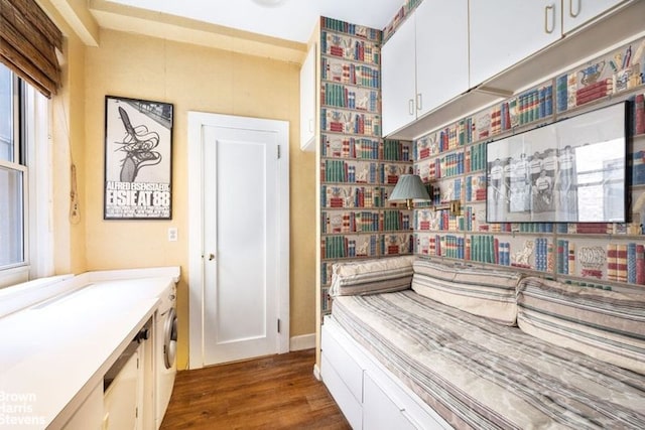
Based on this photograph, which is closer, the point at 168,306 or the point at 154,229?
the point at 168,306

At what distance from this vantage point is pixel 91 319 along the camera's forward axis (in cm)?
126

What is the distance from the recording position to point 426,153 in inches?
87.3

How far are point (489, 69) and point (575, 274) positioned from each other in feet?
3.58

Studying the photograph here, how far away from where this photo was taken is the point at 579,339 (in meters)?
1.09

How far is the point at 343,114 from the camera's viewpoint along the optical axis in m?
2.20

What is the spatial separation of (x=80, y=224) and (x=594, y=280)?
323cm

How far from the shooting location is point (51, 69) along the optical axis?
178cm

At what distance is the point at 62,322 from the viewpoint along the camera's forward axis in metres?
1.21

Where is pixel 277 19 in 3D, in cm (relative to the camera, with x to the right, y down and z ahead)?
(-37, -160, 219)

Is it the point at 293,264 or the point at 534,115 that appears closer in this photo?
the point at 534,115

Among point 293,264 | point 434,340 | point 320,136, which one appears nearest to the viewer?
point 434,340

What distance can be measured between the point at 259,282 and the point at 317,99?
1727 mm

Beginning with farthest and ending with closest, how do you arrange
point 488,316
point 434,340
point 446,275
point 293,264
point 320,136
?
point 293,264 → point 320,136 → point 446,275 → point 488,316 → point 434,340

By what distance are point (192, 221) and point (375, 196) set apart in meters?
1.60

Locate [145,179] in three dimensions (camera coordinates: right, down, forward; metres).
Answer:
(-1.48, -0.29, 2.24)

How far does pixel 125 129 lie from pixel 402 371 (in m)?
2.61

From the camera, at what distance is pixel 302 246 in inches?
107

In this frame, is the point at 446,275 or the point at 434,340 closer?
the point at 434,340

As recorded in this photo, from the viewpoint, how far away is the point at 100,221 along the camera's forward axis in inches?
85.2

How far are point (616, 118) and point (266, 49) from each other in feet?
8.13

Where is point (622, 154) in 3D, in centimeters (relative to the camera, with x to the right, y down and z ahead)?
(123, -25, 110)

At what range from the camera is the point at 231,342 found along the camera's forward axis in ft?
8.07
